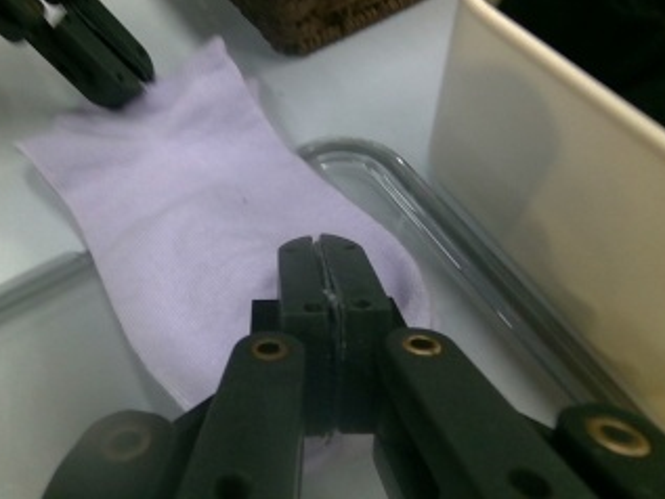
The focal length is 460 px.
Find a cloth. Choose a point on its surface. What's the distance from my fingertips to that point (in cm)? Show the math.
Where the fingertips would meet: pixel (312, 273), depth ≈ 11.2 cm
Cloth: pixel (183, 183), depth ≈ 17.2 cm
Ahead = object depth - fingertip depth = 17.2 - 11.2 = 6.0 cm
Right of the fingertips ≈ -4.4 cm
Down from the fingertips ≈ -3.0 cm
Total distance = sqrt(ahead^2 + right^2 + down^2) = sqrt(6.0^2 + (-4.4)^2 + (-3.0)^2) = 8.0 cm
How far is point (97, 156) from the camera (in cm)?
18.6
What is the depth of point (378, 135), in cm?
19.1
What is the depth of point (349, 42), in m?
0.219
